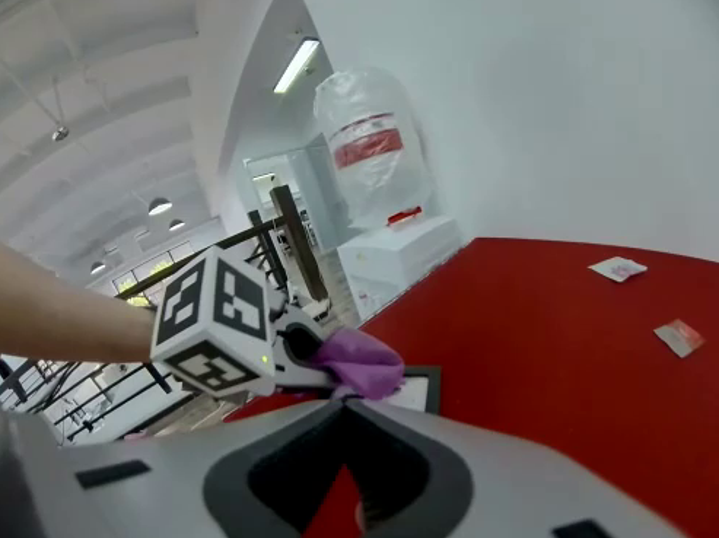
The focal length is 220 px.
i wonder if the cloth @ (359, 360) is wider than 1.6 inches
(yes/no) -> yes
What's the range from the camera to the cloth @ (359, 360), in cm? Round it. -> 24 centimeters
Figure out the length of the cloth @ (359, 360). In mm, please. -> 99 millimeters
